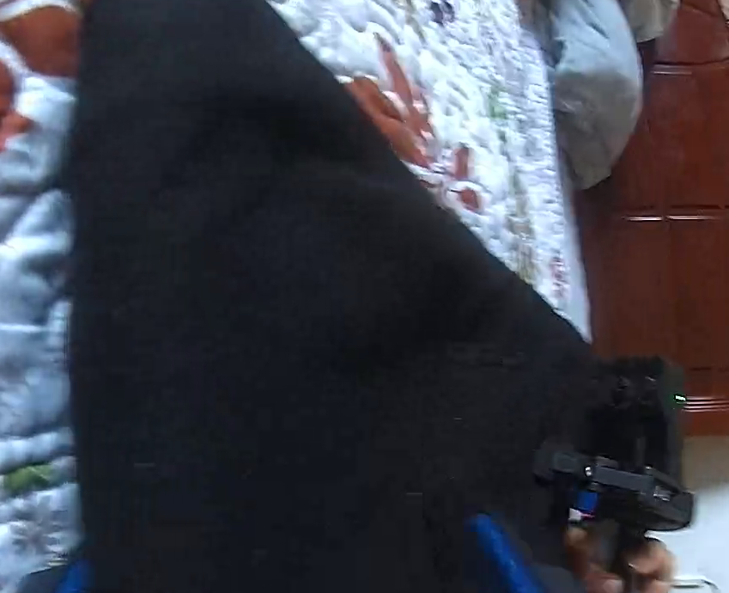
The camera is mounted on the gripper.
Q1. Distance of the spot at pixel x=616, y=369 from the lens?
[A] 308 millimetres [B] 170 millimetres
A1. A

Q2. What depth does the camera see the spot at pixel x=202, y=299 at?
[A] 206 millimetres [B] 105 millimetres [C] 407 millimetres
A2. B

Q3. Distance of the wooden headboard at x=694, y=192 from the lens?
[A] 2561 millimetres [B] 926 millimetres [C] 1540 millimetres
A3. B

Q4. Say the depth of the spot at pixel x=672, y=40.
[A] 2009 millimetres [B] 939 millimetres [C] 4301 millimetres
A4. B

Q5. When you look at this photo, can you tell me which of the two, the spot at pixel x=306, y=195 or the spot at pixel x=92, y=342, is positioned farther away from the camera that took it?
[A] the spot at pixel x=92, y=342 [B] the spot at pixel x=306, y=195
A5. B

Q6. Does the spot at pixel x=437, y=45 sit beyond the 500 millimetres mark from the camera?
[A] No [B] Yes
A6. A

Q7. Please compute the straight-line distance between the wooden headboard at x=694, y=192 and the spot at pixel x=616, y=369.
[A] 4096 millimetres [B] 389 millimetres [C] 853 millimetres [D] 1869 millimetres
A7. C

